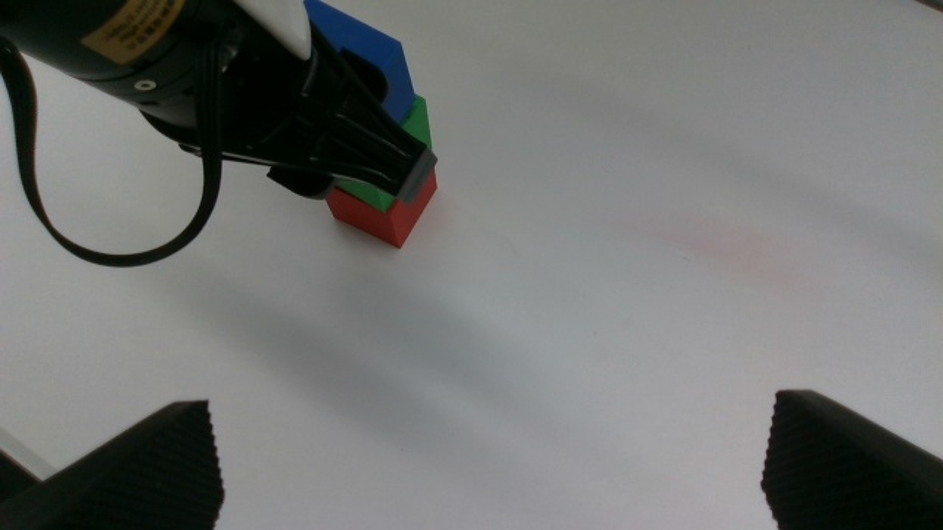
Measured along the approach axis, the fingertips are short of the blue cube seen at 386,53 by 21.1 centimetres.
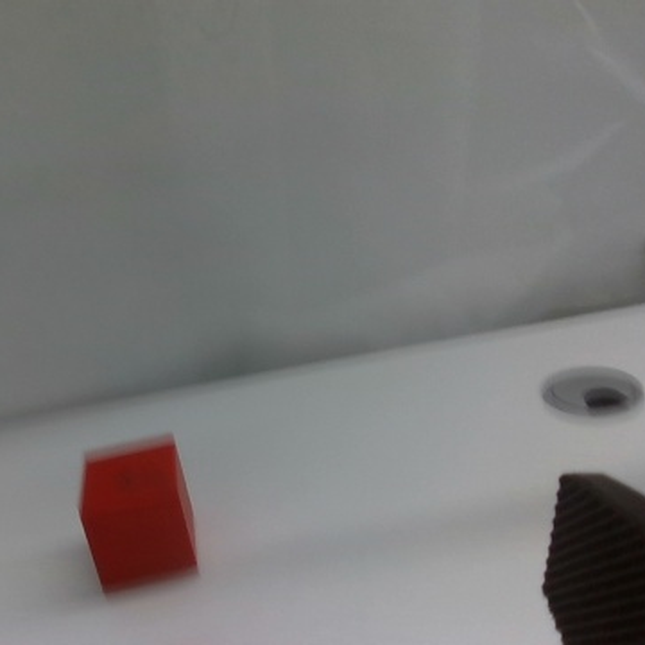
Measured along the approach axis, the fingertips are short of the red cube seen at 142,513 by 23.9 centimetres.
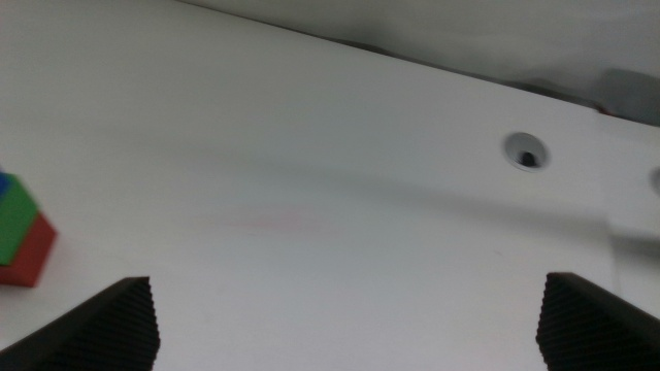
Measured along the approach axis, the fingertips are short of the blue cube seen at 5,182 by 19.8 centimetres.
